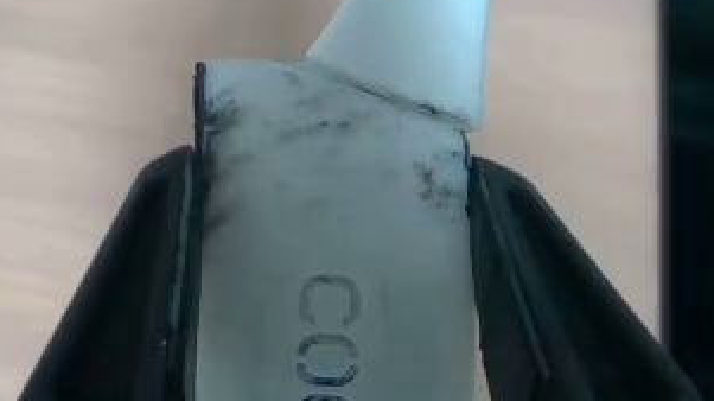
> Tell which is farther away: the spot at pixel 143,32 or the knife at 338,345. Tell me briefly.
Farther: the spot at pixel 143,32
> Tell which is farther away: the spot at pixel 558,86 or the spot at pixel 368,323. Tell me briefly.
Farther: the spot at pixel 558,86
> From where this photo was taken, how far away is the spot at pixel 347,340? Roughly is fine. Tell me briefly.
Looks like 0.12 meters.
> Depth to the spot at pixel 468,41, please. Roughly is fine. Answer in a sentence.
It's roughly 0.13 meters from the lens.
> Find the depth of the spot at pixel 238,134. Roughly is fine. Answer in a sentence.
The camera is 0.12 meters from the spot at pixel 238,134.
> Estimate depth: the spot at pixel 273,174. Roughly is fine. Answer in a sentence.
The depth is 0.12 meters.
